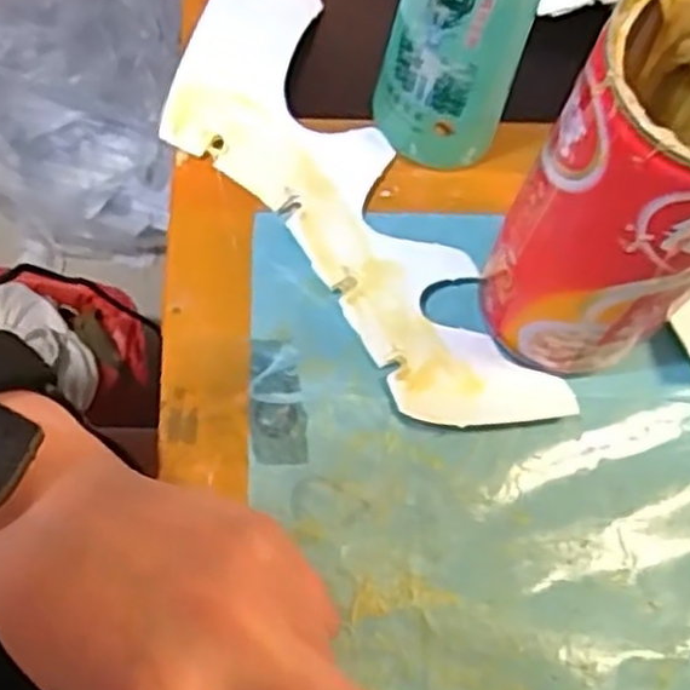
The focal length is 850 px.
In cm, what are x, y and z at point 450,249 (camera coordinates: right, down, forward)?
(3.9, -3.3, 34.2)

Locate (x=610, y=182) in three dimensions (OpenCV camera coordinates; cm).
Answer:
(6.8, -3.9, 24.1)

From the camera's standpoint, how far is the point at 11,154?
1099mm

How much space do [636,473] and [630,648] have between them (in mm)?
63

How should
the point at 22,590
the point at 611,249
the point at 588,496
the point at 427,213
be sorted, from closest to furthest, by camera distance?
1. the point at 22,590
2. the point at 611,249
3. the point at 588,496
4. the point at 427,213

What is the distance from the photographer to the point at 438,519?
300 mm

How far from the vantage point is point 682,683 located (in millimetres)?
279

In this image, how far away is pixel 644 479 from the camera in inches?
12.24

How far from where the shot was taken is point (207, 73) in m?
0.353

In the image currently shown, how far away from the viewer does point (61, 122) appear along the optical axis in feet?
3.576

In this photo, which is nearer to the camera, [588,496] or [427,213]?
[588,496]

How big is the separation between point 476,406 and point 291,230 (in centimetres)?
9.9

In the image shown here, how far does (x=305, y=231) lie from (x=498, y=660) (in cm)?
17.3

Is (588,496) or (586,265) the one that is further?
(588,496)

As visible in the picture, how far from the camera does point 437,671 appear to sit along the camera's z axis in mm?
275

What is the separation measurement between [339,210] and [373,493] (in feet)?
0.356

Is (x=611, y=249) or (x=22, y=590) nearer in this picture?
(x=22, y=590)

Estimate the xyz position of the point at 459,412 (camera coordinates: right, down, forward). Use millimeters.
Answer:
(40, 25, 307)

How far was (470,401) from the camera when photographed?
309 millimetres

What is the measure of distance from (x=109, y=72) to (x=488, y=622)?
0.974 meters

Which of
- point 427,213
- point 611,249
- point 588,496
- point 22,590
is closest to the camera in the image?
point 22,590

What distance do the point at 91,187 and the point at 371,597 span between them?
3.028 feet

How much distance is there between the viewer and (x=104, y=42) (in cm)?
108.7
